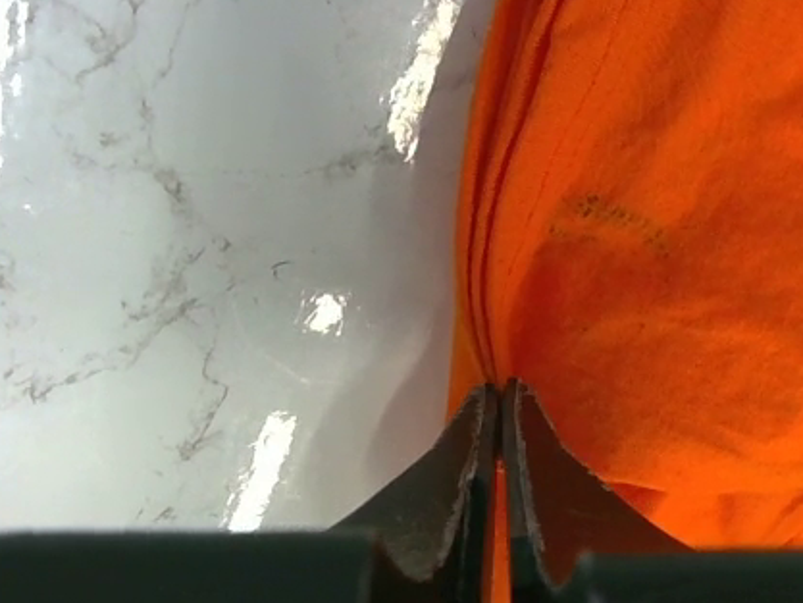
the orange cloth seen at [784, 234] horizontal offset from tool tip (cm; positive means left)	-6
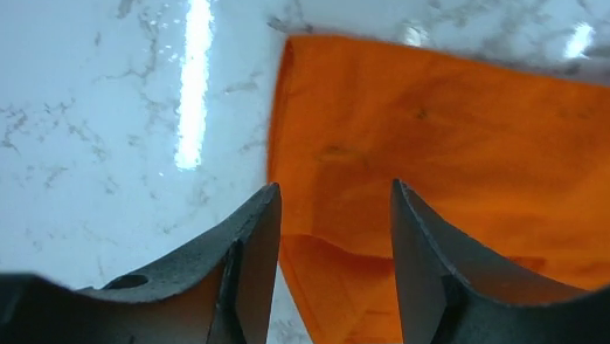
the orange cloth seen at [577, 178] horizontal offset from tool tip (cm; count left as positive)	-13
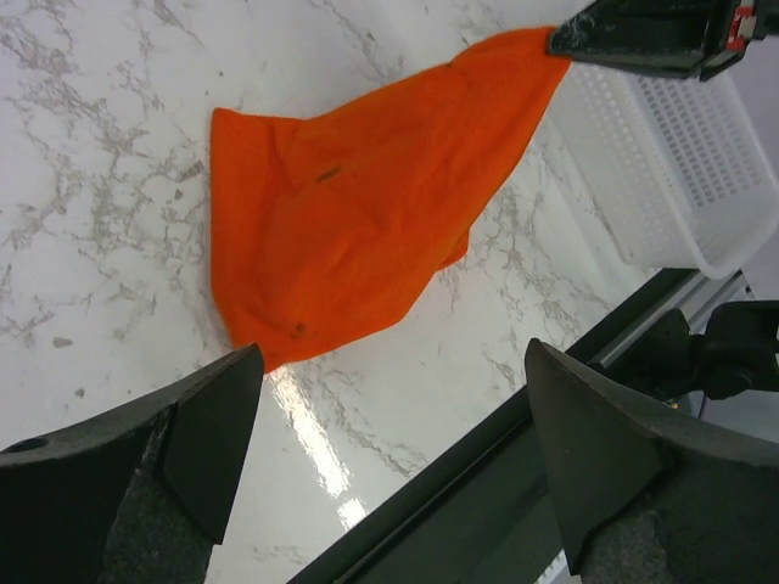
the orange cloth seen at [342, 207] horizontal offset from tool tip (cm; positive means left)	3
